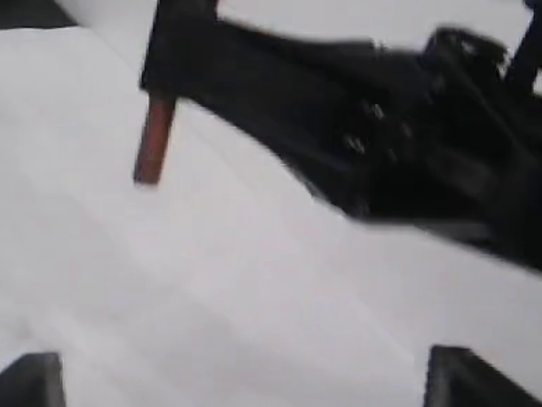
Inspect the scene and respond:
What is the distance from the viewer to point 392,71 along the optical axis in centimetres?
22.2

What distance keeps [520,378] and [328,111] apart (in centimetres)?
57.5

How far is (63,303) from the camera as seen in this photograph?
45.2 cm

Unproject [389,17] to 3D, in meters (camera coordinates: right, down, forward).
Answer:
(0.109, -0.171, 0.640)

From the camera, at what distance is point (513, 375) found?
0.713m

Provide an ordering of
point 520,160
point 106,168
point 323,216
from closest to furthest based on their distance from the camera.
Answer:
point 520,160 → point 106,168 → point 323,216

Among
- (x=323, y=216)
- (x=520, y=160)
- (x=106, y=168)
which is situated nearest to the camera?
(x=520, y=160)

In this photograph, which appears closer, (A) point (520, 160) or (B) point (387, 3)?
(A) point (520, 160)

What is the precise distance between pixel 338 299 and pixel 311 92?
518mm

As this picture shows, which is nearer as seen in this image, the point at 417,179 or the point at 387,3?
the point at 417,179

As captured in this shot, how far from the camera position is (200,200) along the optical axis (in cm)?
66.9

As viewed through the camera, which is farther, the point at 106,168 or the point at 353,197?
the point at 106,168

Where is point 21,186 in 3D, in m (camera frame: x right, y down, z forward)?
(-0.186, -0.012, 0.505)

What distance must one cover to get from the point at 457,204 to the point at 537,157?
0.027 metres

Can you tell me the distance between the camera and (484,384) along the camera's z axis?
102 mm

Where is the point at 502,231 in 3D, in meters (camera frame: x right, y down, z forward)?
(0.072, 0.009, 0.219)

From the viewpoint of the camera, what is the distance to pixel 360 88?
0.225m

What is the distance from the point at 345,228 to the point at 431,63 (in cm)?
50.7

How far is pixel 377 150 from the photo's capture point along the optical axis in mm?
228

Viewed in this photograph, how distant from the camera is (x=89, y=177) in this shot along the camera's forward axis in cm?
57.2

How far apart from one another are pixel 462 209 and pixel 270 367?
14.32 inches

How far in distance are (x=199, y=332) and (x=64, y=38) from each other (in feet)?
1.199

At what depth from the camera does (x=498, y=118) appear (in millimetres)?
223
